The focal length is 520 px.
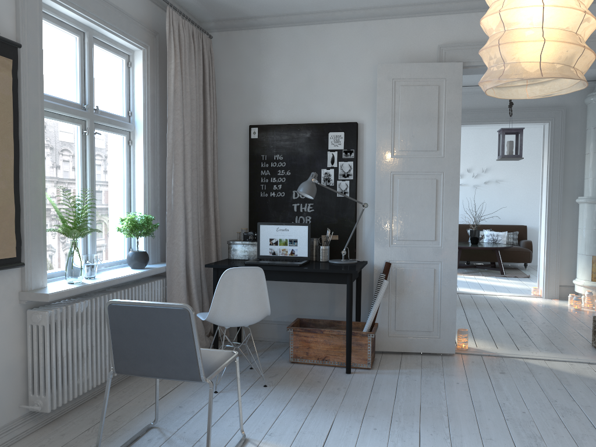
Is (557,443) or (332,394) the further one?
(332,394)

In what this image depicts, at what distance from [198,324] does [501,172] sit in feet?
27.8

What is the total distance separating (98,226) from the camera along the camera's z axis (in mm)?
3540

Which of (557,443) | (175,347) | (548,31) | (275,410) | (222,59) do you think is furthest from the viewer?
(222,59)

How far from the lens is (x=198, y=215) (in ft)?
13.8

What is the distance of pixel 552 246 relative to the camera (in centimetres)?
678

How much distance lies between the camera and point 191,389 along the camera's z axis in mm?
3391

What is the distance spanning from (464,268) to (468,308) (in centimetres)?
348

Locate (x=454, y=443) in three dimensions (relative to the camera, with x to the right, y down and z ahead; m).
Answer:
(0.81, 1.08, 2.66)

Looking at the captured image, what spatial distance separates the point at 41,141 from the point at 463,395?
2950 millimetres

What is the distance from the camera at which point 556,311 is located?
5996 millimetres

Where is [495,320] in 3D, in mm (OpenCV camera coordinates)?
(2098, 937, 5496)

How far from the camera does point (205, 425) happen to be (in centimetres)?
285

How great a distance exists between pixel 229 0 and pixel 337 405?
313 centimetres

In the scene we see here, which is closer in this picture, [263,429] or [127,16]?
[263,429]

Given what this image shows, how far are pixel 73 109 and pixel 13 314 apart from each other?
130 cm

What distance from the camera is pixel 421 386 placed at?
349 cm

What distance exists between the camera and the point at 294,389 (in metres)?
3.42

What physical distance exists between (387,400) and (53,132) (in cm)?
262

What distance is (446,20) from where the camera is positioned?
414 cm

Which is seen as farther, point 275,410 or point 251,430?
point 275,410

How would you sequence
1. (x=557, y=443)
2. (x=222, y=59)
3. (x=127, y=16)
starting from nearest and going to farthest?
(x=557, y=443), (x=127, y=16), (x=222, y=59)

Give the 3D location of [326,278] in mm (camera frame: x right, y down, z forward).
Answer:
(209, 330, 3744)
